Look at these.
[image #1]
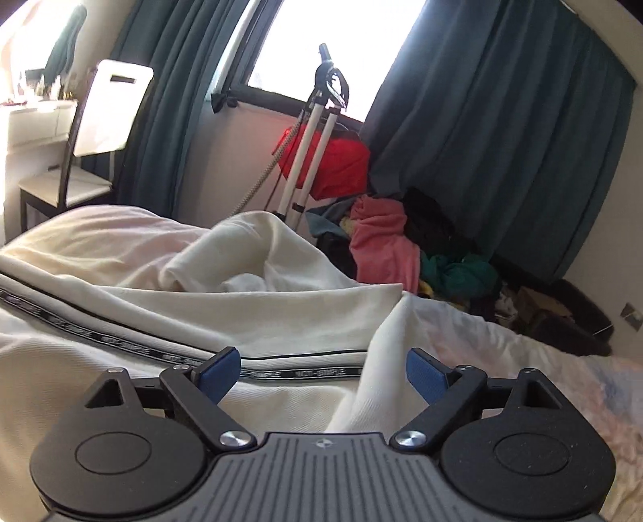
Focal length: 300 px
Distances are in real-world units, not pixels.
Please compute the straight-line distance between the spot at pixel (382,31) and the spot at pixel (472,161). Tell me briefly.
Somewhere around 81.9 cm.
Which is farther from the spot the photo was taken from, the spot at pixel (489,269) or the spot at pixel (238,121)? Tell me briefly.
The spot at pixel (238,121) is farther.
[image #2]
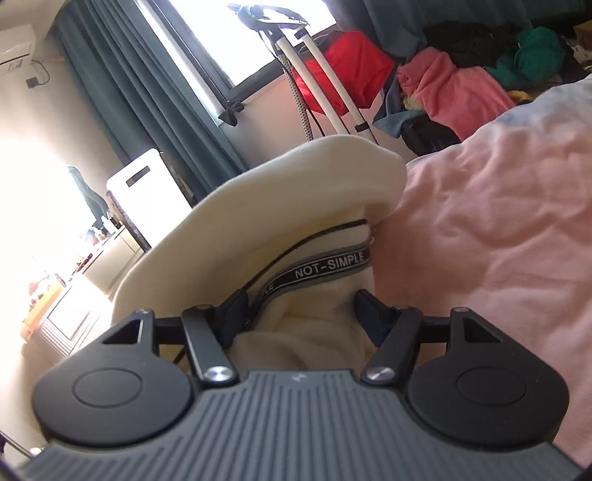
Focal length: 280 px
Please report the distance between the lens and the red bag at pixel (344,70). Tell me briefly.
It's roughly 84.2 cm from the lens.
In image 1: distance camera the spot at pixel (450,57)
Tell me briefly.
Maybe 104.4 cm.
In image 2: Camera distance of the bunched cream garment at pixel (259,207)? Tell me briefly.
Around 10.5 cm.
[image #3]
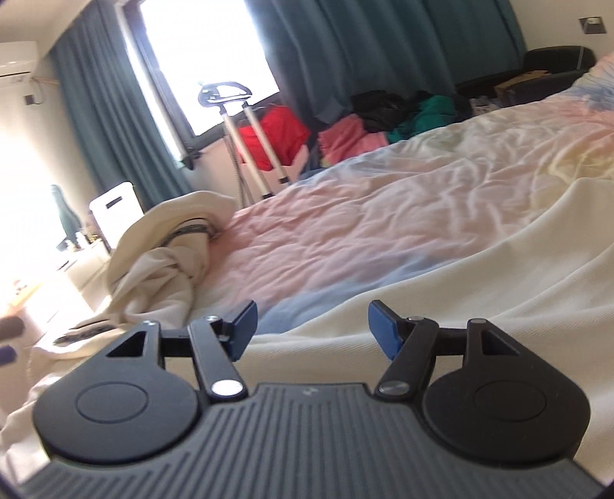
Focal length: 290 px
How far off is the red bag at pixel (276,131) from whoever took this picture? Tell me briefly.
That's 123.8 cm.
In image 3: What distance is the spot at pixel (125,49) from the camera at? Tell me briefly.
It's roughly 123.7 cm from the lens.
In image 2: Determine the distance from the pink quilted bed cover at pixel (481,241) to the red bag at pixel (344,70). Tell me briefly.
Best guess: 88.3 cm.
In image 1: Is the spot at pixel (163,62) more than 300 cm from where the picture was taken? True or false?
False.
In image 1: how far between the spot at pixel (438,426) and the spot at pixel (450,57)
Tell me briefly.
About 156.8 cm apart.
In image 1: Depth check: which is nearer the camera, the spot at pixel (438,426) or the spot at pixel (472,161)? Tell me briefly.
The spot at pixel (438,426) is closer to the camera.
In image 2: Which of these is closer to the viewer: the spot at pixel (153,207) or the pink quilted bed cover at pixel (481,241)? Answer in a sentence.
The pink quilted bed cover at pixel (481,241) is in front.
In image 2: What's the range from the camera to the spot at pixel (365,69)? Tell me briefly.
Approximately 83.1 cm.
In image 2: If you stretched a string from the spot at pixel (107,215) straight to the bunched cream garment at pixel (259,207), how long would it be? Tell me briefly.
Around 165.6 cm, point to point.
